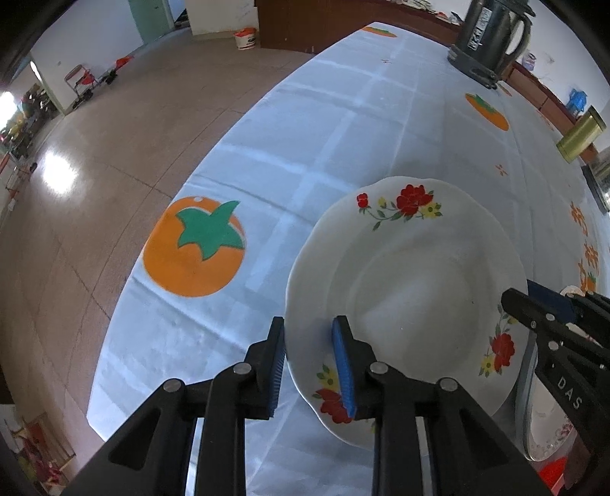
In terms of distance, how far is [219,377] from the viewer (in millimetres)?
71

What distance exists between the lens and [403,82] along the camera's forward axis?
23.5cm

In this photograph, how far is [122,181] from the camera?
3.924ft

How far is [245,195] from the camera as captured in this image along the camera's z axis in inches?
6.76

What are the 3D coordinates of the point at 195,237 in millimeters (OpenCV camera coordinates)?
(-84, -19, 161)

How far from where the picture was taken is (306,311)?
0.394 ft

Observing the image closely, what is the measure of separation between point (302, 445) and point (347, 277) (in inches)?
4.55

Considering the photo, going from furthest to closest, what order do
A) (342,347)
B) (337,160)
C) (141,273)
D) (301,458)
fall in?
(337,160)
(141,273)
(301,458)
(342,347)

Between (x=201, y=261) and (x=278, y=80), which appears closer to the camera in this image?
(x=201, y=261)

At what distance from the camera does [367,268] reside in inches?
5.75

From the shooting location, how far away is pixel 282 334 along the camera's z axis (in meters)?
0.11

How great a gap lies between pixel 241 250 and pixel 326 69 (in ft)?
0.90

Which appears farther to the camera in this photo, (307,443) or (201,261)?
(201,261)

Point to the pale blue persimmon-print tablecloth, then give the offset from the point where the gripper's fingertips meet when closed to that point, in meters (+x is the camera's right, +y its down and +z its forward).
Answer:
(343, 126), offset (0.035, -0.166, 0.066)

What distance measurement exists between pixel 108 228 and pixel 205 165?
4.919 ft

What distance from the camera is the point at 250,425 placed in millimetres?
123

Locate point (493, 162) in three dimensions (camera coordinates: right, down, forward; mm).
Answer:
(224, -121, 196)

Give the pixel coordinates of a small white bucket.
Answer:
[246, 37]

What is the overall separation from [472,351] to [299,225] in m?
0.16

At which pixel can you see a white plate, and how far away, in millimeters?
(415, 289), 146 millimeters
